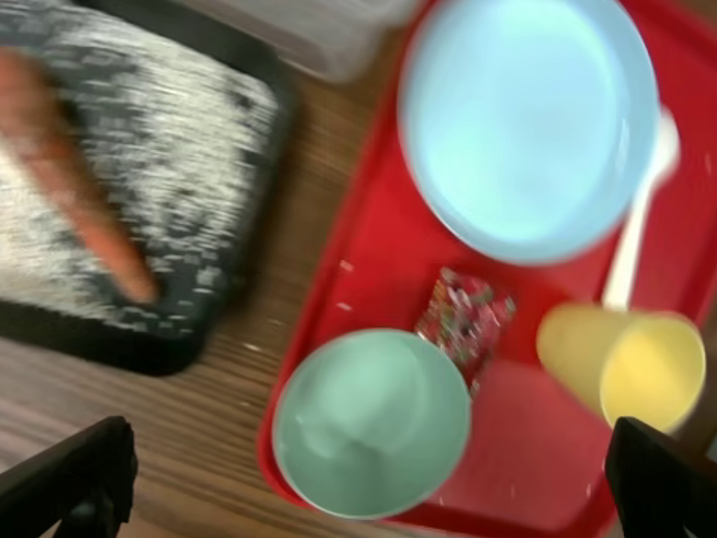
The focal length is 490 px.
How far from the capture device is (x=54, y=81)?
267mm

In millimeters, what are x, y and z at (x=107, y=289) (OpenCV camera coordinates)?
(-146, 12, 288)

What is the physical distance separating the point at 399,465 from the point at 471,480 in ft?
0.24

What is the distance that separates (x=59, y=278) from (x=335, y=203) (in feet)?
0.55

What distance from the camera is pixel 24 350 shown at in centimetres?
28.7

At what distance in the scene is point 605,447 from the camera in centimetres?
38.8

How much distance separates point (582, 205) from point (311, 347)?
8.50 inches

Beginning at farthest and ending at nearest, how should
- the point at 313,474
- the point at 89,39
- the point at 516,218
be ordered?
the point at 516,218
the point at 313,474
the point at 89,39

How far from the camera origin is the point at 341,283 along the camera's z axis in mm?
319

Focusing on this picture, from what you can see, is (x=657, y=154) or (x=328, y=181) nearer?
(x=328, y=181)

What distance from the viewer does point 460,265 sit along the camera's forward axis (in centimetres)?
33.5

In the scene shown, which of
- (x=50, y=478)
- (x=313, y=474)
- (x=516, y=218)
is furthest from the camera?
(x=516, y=218)

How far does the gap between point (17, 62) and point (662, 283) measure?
440mm

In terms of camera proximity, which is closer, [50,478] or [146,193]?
[50,478]

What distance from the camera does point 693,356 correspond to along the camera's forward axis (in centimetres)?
29.3

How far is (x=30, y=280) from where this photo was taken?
0.28 meters

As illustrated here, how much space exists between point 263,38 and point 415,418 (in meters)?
0.26

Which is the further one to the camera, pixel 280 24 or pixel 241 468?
pixel 241 468

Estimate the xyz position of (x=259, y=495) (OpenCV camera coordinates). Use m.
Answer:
(-0.067, 0.154, 0.333)

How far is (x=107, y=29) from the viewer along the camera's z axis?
26.9cm

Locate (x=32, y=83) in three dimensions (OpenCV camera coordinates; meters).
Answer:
(-0.158, -0.090, 0.239)

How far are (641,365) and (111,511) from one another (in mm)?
339

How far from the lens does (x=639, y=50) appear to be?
1.050 feet
